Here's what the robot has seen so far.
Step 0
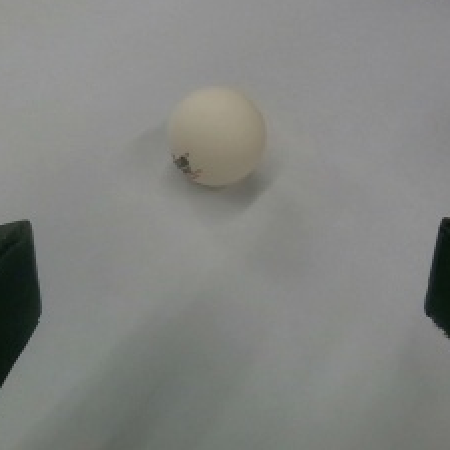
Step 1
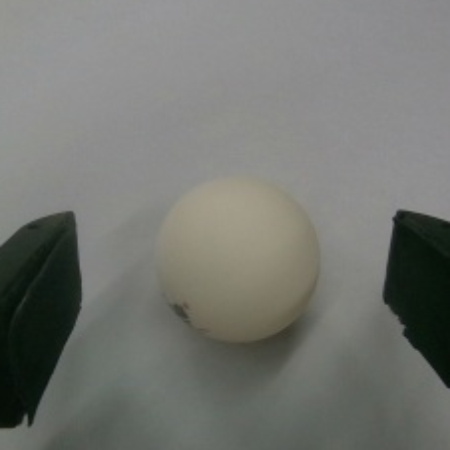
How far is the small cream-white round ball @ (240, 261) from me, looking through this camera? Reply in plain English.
It's about 9.0 cm away.
